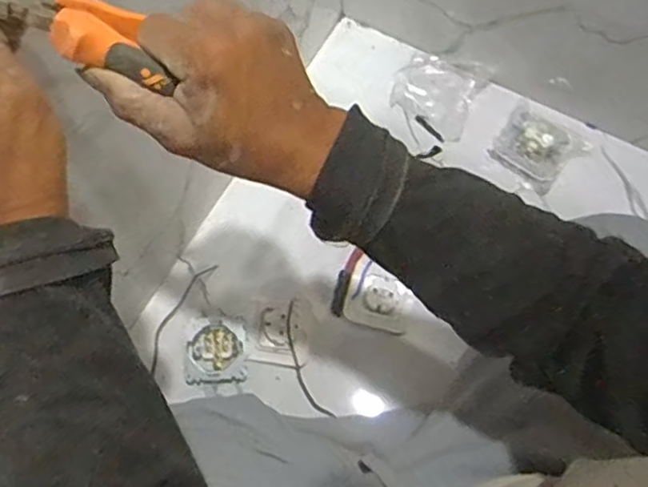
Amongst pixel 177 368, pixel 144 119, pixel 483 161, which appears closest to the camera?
pixel 144 119

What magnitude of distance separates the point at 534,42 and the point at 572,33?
0.054 meters

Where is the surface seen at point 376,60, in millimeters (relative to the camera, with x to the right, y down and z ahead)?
(72, -252, 865)

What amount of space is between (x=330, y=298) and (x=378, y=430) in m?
0.167

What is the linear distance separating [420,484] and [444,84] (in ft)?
1.739

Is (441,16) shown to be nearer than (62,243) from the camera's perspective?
No

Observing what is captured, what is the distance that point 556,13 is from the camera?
0.705 meters

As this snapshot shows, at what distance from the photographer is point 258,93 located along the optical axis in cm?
33.2

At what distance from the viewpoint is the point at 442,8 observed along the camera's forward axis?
0.791 metres

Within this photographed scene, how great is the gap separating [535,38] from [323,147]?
517 millimetres

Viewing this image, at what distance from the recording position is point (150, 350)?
0.737 metres

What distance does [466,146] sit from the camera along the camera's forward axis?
0.824 metres

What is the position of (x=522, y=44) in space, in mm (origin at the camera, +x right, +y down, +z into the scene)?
(247, -247, 779)

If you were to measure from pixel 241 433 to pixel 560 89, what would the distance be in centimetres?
59.4

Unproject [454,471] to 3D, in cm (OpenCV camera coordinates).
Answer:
(11.9, 20.6, 56.8)

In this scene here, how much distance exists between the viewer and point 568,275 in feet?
1.193

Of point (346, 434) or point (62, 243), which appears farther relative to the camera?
point (346, 434)

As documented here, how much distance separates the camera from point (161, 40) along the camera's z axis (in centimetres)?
32.8

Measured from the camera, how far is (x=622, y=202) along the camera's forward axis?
0.794 meters

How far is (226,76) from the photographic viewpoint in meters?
0.324

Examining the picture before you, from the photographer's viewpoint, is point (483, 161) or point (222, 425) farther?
point (483, 161)

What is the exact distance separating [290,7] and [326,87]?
0.540 feet

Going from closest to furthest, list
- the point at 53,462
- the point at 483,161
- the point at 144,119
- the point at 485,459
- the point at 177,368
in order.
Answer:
1. the point at 53,462
2. the point at 144,119
3. the point at 485,459
4. the point at 177,368
5. the point at 483,161
